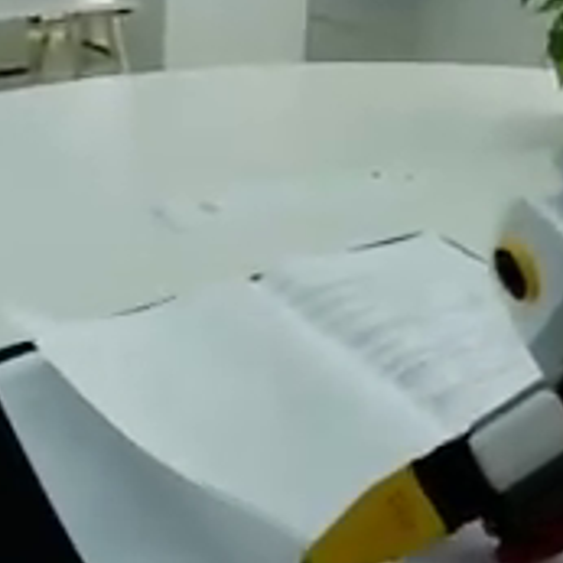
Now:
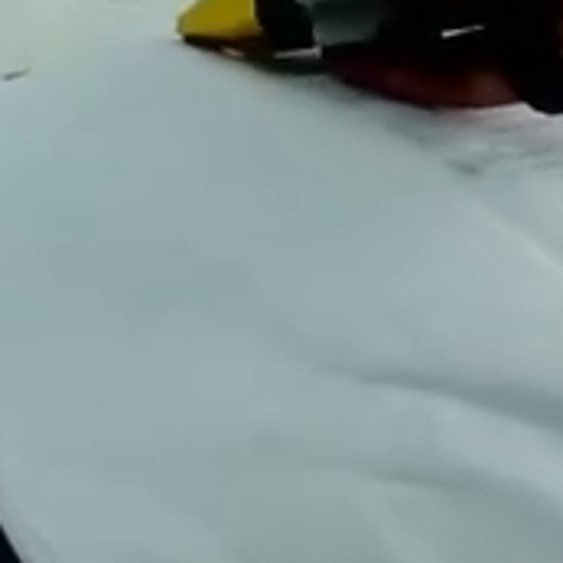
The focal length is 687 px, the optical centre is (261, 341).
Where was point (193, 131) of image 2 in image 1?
[247, 381]
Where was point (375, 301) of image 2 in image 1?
hidden
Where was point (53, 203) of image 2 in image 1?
[153, 445]
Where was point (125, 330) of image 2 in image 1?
[211, 543]
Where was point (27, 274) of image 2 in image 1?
[142, 502]
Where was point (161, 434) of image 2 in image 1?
out of view
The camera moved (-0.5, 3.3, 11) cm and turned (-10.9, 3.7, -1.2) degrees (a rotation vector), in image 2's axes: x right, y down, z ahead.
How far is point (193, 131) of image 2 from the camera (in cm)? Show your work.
Match in image 1: (247, 381)
Lens distortion: too large to triangulate
Estimated depth ≈ 26.2 cm
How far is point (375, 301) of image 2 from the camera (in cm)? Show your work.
Match in image 1: hidden, so can't triangulate
Estimated depth ≈ 19.8 cm
